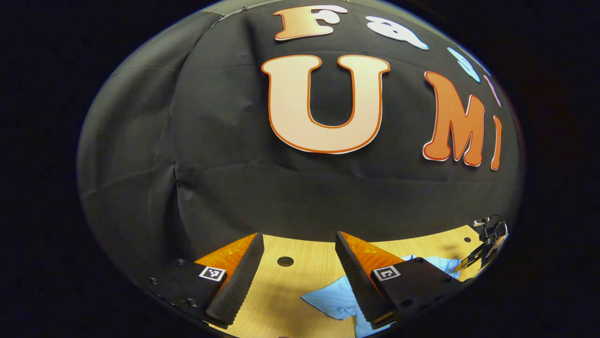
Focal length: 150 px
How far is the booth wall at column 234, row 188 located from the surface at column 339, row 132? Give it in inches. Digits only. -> 14.2
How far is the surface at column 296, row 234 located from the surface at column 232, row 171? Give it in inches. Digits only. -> 13.4
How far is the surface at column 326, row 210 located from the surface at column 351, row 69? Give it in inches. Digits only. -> 17.9
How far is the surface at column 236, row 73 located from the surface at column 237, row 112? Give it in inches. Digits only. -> 6.5
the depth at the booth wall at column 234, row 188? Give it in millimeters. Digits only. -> 443
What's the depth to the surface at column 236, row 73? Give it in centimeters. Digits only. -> 35.4
